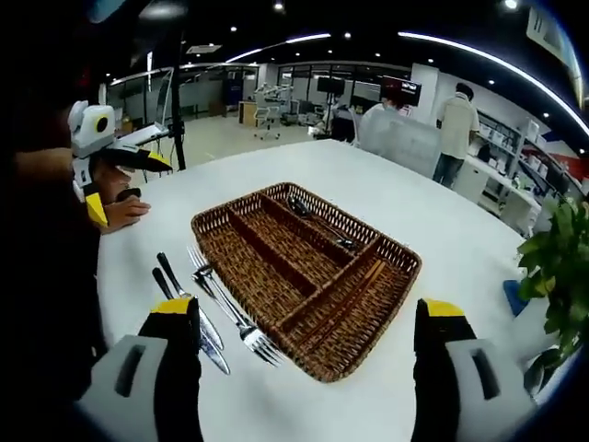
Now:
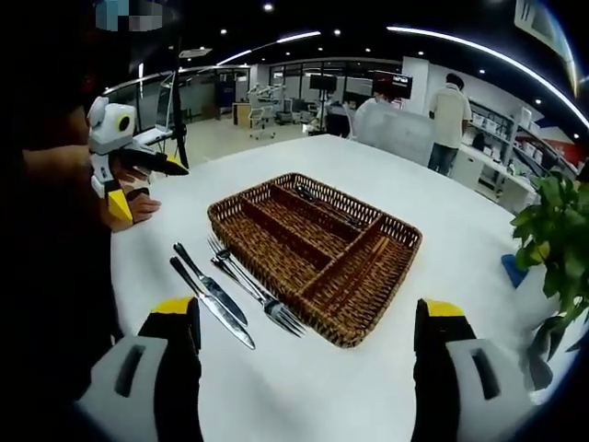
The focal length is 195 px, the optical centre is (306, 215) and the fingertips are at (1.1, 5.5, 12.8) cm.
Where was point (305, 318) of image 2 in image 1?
[282, 349]
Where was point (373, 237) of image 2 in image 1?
[367, 260]
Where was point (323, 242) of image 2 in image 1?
[312, 264]
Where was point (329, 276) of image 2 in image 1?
[314, 306]
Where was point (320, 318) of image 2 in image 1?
[297, 355]
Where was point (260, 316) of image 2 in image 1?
[237, 341]
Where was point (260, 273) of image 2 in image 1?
[239, 297]
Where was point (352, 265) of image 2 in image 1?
[341, 292]
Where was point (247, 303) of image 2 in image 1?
[224, 326]
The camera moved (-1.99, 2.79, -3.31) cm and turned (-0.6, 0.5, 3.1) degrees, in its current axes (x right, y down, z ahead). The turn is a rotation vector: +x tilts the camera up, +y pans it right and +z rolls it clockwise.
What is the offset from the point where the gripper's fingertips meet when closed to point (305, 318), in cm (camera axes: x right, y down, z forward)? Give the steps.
Match in image 1: (282, 349)
Lens distortion: too large to triangulate
Depth ~ 22.5 cm
Right of the camera ~ -0.1 cm
Down from the camera ~ 13.3 cm
Offset = (right, down, depth) - fingertips = (-0.1, 13.3, 22.5) - (1.1, 5.5, 12.8) = (-1.2, 7.8, 9.7) cm
Would the fingertips close on that exact spot? no
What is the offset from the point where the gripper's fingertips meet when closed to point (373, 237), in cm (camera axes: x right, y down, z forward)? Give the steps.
Match in image 1: (367, 260)
Lens distortion: too large to triangulate
Depth ~ 36.4 cm
Right of the camera ~ 13.2 cm
Down from the camera ~ 4.3 cm
Offset = (right, down, depth) - fingertips = (13.2, 4.3, 36.4) - (1.1, 5.5, 12.8) = (12.1, -1.2, 23.6) cm
Would the fingertips close on that exact spot? no
